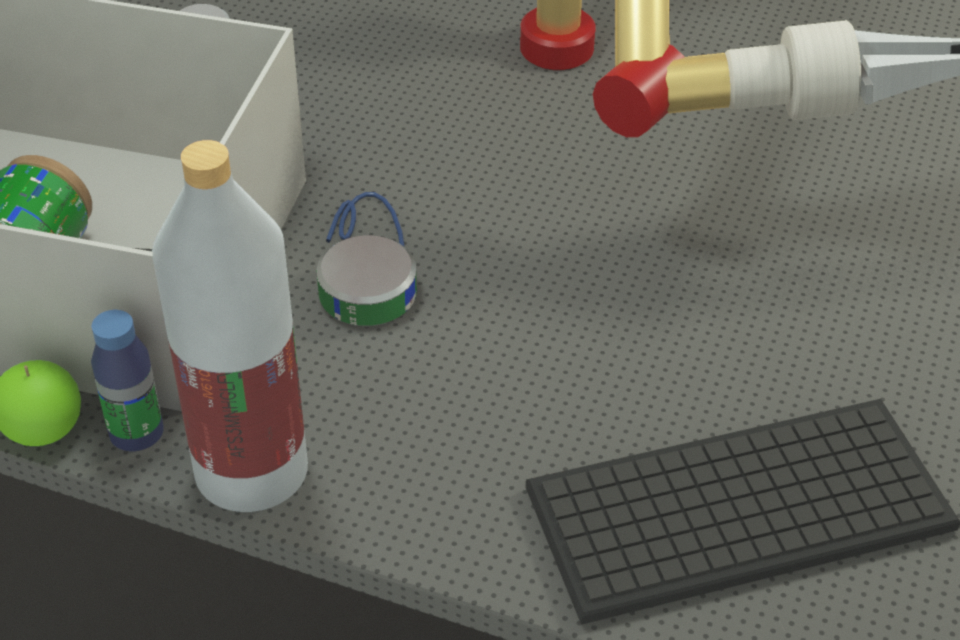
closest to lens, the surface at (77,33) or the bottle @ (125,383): The bottle @ (125,383).
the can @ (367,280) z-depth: 129.8 centimeters.
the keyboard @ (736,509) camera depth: 115.5 centimeters.
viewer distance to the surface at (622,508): 115.2 centimeters.
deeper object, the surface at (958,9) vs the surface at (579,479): The surface at (958,9).
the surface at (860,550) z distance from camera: 113.8 centimeters.
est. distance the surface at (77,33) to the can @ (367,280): 35.8 centimeters.
